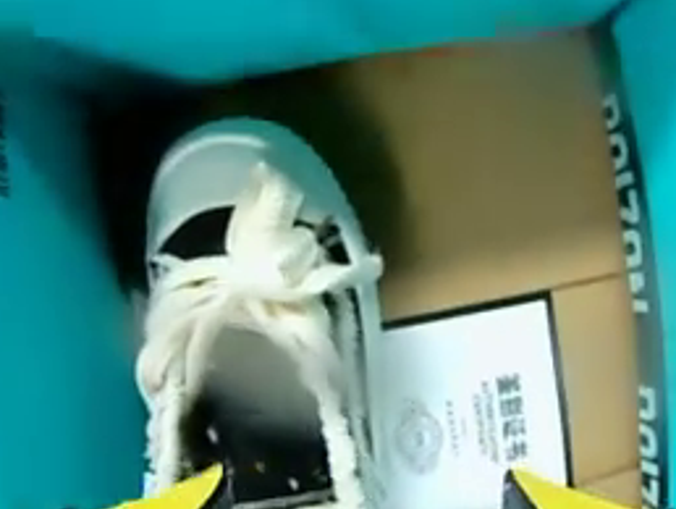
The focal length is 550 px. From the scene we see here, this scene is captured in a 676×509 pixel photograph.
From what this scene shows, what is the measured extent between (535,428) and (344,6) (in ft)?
0.744

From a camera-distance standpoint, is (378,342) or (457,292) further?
(457,292)

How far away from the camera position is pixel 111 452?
20.4 centimetres

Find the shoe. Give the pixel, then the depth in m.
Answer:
(252,381), 0.199 m

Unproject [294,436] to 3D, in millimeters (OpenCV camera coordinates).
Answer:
(-17, 68, 199)

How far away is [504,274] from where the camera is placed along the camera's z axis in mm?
272

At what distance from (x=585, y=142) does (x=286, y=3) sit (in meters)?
0.170

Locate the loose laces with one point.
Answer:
(226, 292)

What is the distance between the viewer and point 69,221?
21.6cm

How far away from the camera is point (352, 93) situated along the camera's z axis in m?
0.275

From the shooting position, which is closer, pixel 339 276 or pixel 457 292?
pixel 339 276

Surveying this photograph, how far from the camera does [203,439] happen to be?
0.638 feet

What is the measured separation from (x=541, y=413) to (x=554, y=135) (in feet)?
0.482

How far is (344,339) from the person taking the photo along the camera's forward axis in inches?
8.15

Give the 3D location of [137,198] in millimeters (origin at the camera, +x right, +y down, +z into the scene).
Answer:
(-101, -29, 267)

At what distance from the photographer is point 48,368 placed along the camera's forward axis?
0.177 metres

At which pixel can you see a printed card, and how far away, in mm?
[488, 421], 272 mm

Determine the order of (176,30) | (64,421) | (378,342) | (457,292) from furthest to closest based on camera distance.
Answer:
1. (457,292)
2. (378,342)
3. (176,30)
4. (64,421)

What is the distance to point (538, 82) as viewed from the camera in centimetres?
27.1

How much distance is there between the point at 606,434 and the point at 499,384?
71 millimetres
